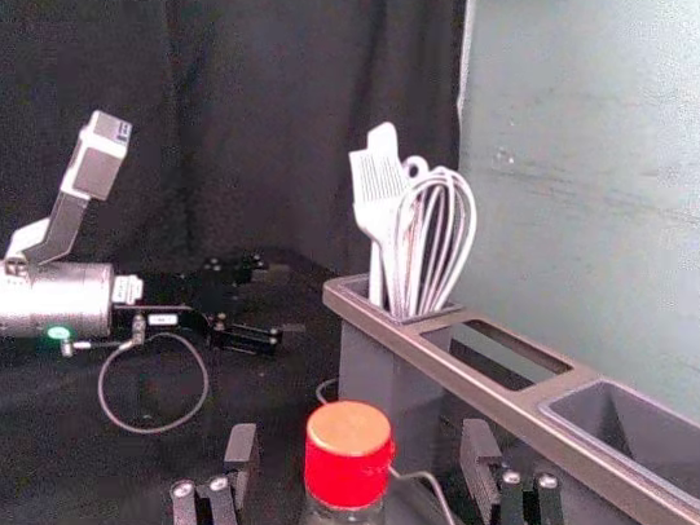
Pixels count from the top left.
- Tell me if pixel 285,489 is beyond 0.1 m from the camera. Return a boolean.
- True
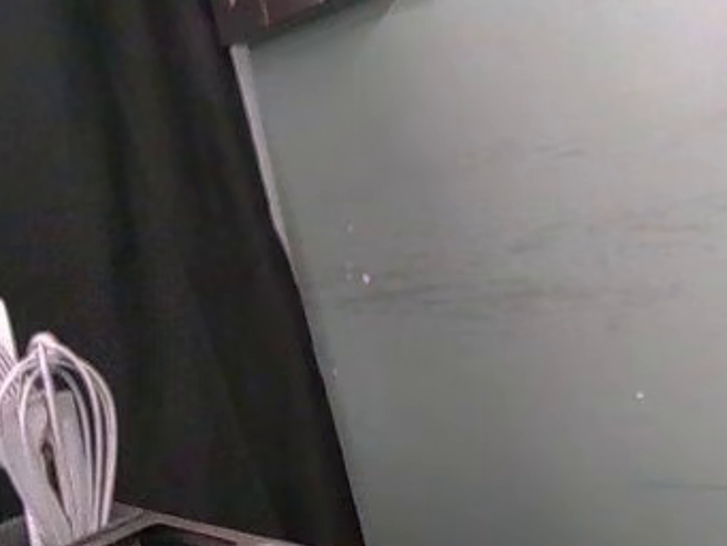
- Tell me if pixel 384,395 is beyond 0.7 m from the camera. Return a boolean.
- True
